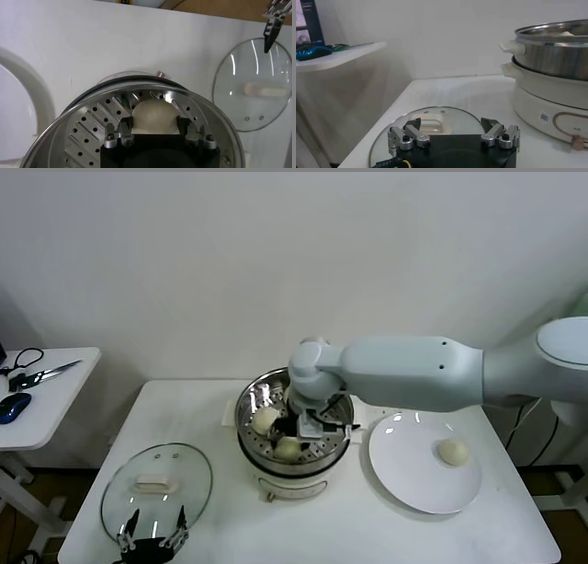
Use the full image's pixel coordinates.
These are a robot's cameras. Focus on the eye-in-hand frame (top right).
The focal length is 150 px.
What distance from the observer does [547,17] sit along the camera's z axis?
581mm

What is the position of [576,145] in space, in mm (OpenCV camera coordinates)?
(256, 115, 286)

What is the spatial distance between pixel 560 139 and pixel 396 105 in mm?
491

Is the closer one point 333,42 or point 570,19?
point 570,19

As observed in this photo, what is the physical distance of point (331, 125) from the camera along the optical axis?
1.01 metres

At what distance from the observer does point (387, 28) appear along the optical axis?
27.23 inches

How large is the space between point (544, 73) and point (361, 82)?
2.793 feet

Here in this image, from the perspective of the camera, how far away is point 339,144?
3.560 feet

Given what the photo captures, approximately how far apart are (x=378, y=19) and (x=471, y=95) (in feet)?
1.78

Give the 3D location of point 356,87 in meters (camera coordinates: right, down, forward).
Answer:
(-0.495, 0.014, 0.852)

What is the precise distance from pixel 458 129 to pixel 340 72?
2.529 feet

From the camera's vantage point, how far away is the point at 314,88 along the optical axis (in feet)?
2.95

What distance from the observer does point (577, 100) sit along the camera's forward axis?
266 millimetres

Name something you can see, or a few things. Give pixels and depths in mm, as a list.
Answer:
- lid [438,120]: 341 mm

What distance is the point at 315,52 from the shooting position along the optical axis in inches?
16.81

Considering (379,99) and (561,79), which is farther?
(379,99)

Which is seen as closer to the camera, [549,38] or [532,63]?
[549,38]

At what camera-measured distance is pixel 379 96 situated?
854mm
